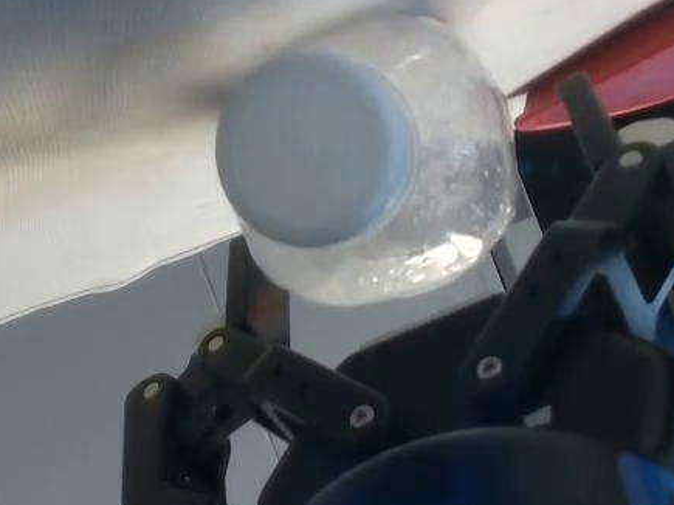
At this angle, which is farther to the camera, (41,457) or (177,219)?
(41,457)

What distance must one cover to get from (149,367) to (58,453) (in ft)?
0.55

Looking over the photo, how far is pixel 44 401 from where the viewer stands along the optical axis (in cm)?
124.9

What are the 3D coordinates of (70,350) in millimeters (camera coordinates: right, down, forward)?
(-361, 133, 1259)

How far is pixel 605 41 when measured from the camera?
0.43 meters

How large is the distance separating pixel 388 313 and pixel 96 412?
1.393 ft

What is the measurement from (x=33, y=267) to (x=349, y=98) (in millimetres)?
311

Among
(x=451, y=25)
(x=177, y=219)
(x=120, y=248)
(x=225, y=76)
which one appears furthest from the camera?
(x=120, y=248)

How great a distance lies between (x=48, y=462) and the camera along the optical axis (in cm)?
124.9

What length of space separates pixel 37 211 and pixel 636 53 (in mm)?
252

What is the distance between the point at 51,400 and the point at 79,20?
1.18 metres

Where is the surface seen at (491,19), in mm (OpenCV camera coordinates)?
(44, -66, 278)

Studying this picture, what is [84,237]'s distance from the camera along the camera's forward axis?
0.41 meters

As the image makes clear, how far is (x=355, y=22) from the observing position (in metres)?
0.21

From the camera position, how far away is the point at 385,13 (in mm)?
221

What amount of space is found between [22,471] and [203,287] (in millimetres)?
348

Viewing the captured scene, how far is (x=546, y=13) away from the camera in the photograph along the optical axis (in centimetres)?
30.4

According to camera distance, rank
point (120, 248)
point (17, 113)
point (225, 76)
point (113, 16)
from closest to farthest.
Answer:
1. point (113, 16)
2. point (17, 113)
3. point (225, 76)
4. point (120, 248)

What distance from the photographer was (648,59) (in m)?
0.40

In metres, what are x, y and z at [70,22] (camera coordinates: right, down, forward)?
(-0.042, -0.036, 0.151)

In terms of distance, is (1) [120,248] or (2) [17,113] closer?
(2) [17,113]

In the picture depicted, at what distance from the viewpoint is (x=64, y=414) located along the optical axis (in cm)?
125.5
